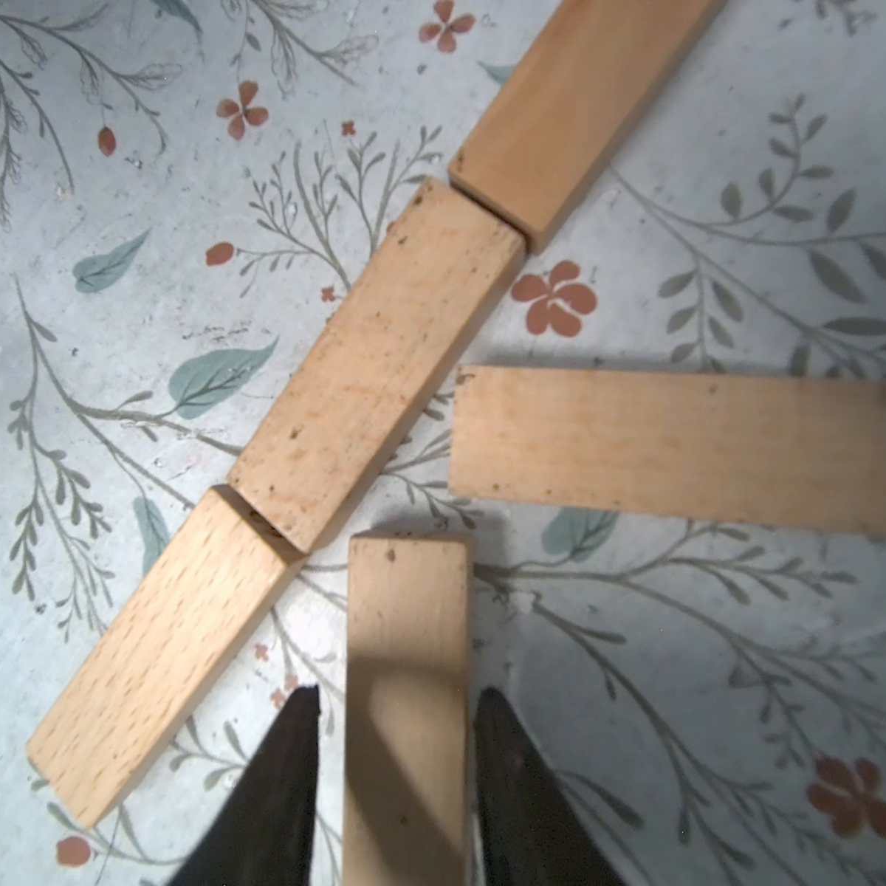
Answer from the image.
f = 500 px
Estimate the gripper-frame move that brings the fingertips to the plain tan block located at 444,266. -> right by 0.8cm / up by 7.1cm / forward by 4.2cm
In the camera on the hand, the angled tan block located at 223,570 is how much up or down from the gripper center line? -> up by 1.5cm
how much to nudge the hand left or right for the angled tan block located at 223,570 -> left by 3.9cm
